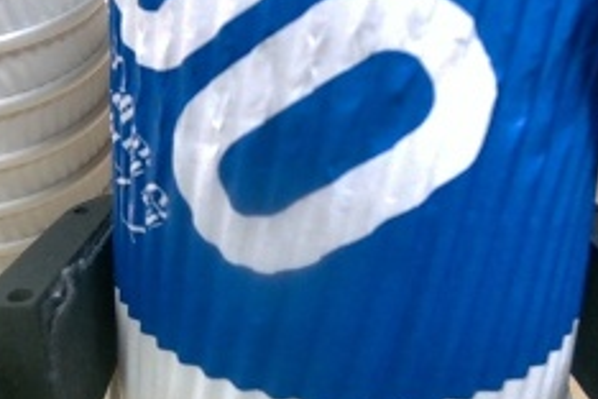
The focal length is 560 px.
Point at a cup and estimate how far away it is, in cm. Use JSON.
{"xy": [364, 31], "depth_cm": 4.8}
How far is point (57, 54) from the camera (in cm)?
12.7
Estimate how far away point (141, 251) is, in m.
0.063
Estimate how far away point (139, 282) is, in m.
0.064
